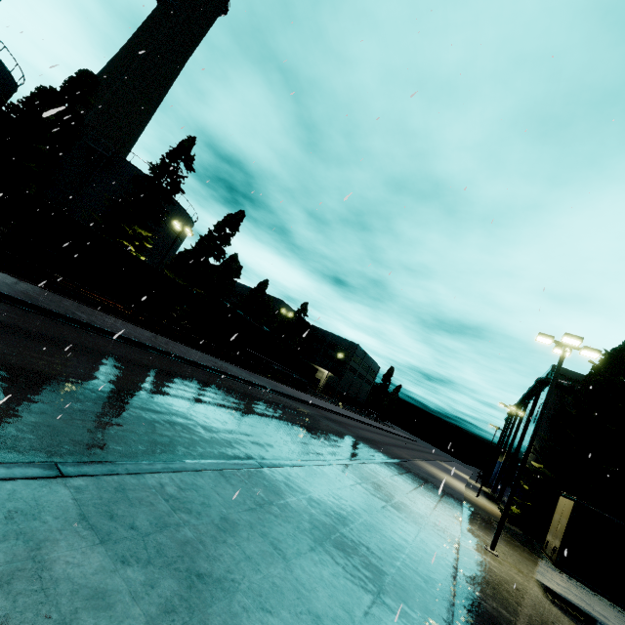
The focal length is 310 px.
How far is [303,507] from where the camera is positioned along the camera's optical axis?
736cm

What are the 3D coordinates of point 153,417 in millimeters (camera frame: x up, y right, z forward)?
(-2911, -4400, 8664)

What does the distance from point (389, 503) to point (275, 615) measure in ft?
29.7

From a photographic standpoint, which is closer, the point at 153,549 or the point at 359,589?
the point at 153,549

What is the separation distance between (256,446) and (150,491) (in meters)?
6.22

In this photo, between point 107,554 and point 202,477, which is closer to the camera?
point 107,554

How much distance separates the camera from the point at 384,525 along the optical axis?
29.6ft

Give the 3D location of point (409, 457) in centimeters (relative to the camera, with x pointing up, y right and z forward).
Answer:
(-1711, 1147, 3688)

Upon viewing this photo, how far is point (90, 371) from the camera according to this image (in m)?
9.55

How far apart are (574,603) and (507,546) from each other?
3.84 meters

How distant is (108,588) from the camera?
3123 millimetres

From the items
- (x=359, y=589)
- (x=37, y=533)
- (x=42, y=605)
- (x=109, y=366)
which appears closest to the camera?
(x=42, y=605)

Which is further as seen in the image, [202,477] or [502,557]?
[502,557]

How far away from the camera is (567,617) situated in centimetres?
1018

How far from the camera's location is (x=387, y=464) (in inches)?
814

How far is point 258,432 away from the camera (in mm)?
12859

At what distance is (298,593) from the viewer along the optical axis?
446cm

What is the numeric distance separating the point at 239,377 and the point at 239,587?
2100 centimetres

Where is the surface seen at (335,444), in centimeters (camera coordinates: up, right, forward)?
(-820, 142, 1936)

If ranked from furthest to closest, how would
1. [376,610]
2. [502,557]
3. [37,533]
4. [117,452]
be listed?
1. [502,557]
2. [117,452]
3. [376,610]
4. [37,533]

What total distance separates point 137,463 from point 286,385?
126ft

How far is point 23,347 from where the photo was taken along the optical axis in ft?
28.5

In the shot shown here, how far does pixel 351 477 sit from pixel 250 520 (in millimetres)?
7822
